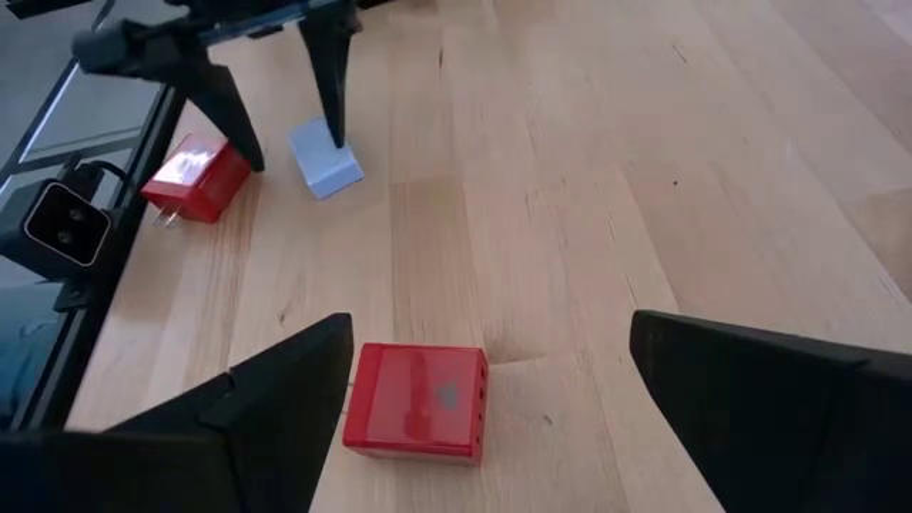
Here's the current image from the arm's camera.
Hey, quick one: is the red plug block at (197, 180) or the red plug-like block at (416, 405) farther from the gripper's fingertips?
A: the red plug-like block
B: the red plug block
B
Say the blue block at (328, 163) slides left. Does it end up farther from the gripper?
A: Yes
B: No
A
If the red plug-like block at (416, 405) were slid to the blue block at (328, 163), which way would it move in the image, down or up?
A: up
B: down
A
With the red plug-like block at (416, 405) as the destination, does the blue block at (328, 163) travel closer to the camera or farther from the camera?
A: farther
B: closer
B
